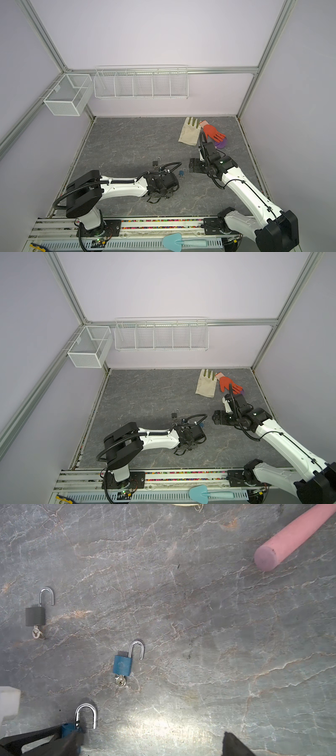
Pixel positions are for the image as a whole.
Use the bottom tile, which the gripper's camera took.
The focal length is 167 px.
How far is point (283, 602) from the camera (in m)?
0.194
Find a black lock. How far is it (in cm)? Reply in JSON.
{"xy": [35, 616], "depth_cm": 27.7}
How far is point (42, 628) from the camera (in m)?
0.285
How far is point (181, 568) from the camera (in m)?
0.224
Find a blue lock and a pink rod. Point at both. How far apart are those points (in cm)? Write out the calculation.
Blue lock: pixel (122, 664), depth ≈ 23.5 cm
Pink rod: pixel (295, 531), depth ≈ 16.6 cm
Gap in the image plane ≈ 22.4 cm
Depth gap = 23.5 − 16.6 = 6.9 cm
Total distance = √(gap in the image plane² + depth gap²) = √(22.4² + 6.9²) = 23.4 cm
